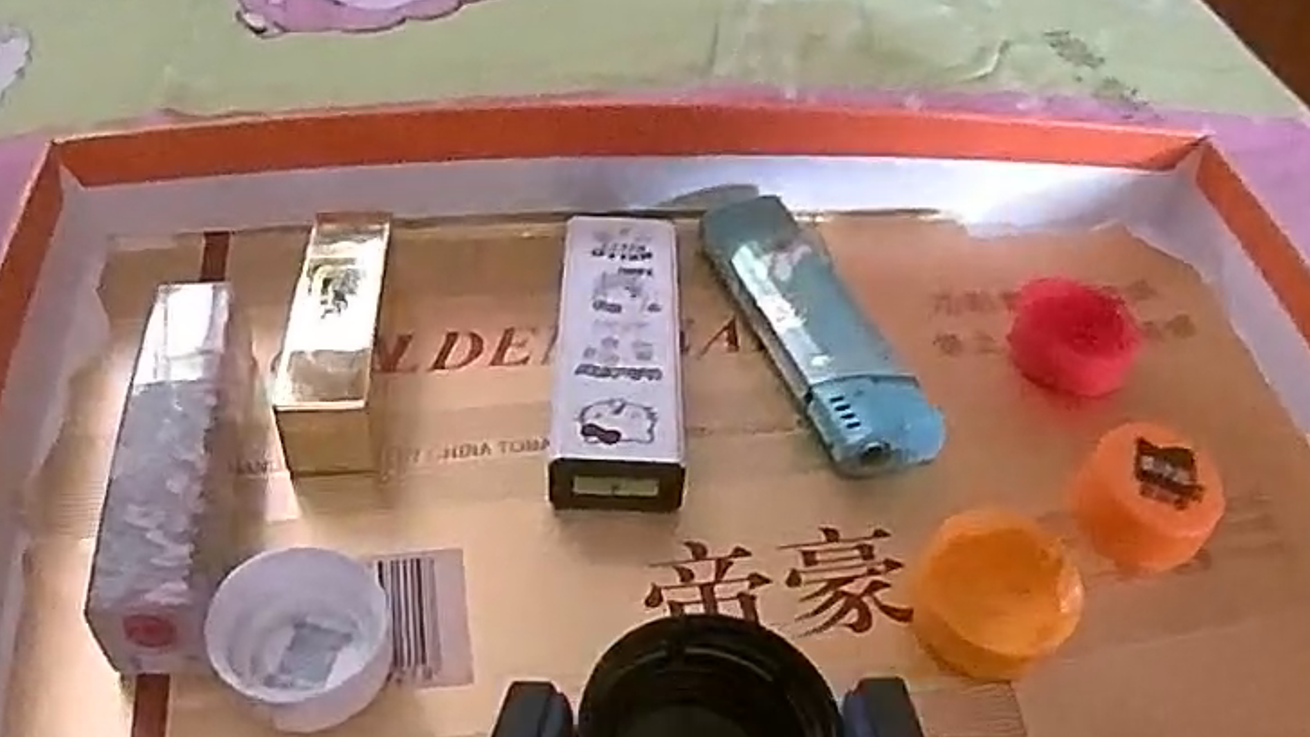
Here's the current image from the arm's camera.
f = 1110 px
[request] If a sideways scanning beam hits the red cap at [1078, 334] after the white cap at [296, 627], is it travelling toward the left or right?
[reply] right
[request] If the red cap at [1078, 334] is going to bump into the white cap at [296, 627] by moving sideways, it has to move which way in the picture, left or right?
[reply] left
[request] In standard image coordinates, where y grows downward, which of the white cap at [296, 627] or the red cap at [1078, 334] has the smaller y value?
[reply] the red cap
[request] In a NumPy image array indexed as img[row, col] with row 0 at the top, is the row index of the red cap at [1078, 334] smaller than that of the white cap at [296, 627]?
[reply] yes
